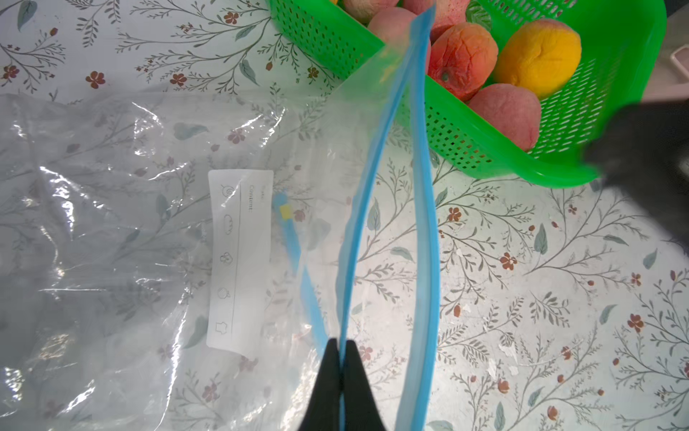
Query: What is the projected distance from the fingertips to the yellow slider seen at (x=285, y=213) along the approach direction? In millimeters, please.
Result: Around 148 millimeters forward.
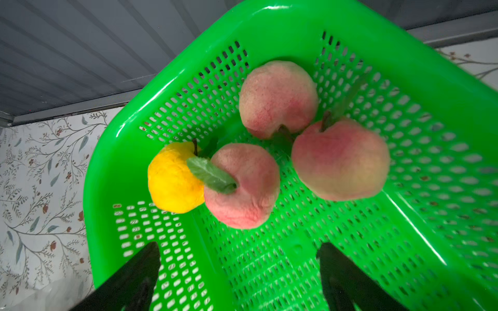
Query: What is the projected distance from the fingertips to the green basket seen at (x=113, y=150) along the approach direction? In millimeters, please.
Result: Around 80 millimeters forward.
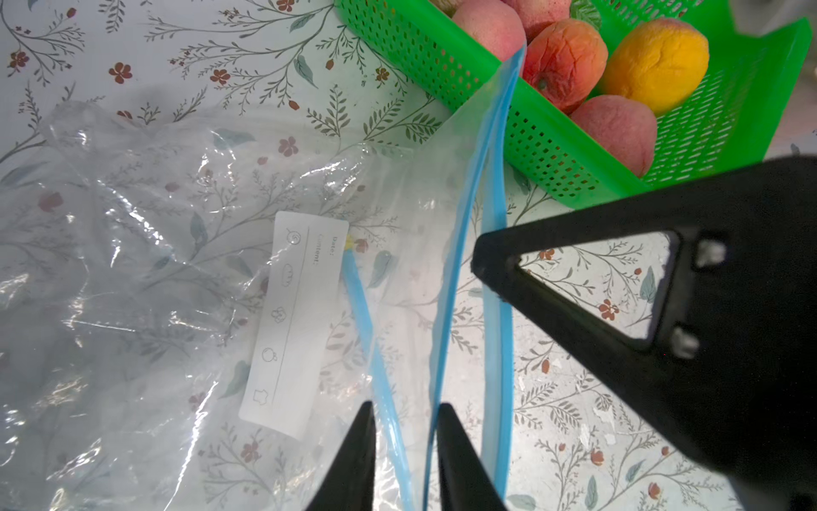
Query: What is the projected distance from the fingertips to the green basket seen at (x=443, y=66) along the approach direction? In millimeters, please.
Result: Around 188 millimeters forward.
